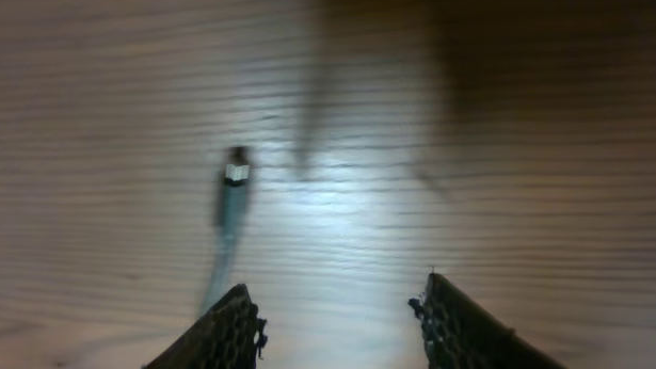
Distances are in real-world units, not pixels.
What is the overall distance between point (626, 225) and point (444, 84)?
3.44 inches

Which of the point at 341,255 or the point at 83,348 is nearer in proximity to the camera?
the point at 341,255

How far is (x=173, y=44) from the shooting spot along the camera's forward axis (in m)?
0.103

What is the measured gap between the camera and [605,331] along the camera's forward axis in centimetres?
15.3

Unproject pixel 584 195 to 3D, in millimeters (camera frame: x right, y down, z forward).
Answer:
(88, 4, 118)

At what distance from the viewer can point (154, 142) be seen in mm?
122

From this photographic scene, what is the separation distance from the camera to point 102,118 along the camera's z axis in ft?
0.390

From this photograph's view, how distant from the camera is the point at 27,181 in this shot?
0.137 metres

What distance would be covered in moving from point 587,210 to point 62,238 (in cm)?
21.3

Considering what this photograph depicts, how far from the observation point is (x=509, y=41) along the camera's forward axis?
0.094 metres

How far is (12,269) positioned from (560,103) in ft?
0.794

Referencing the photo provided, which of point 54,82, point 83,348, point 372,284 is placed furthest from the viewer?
point 83,348

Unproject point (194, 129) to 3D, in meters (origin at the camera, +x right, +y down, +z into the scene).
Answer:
(-0.045, -0.019, 0.118)

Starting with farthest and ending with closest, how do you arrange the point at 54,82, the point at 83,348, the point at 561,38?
the point at 83,348 → the point at 54,82 → the point at 561,38

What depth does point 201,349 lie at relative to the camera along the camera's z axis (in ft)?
0.214

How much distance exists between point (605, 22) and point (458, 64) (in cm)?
3.7

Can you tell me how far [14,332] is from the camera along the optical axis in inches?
7.81

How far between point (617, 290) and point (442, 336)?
4.71 inches

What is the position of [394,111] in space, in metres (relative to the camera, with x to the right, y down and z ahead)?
(0.021, -0.023, 0.108)

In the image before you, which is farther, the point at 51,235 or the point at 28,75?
the point at 51,235

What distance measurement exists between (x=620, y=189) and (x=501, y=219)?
0.125 feet

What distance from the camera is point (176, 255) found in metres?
0.152

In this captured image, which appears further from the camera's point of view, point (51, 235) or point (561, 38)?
point (51, 235)
